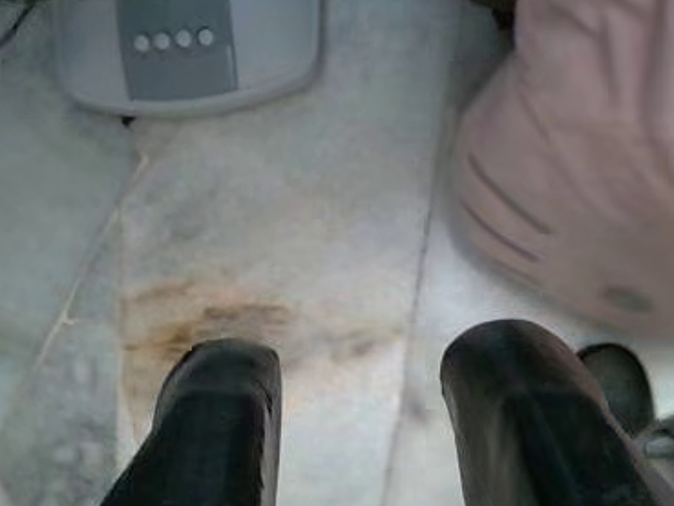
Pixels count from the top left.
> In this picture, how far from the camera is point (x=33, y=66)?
66.3cm
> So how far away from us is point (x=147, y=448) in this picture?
6.9cm
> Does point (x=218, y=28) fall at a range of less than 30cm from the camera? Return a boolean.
False
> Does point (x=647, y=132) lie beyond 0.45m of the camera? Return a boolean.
False
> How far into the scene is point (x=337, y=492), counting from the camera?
61.5cm
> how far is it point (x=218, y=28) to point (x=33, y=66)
18.4cm
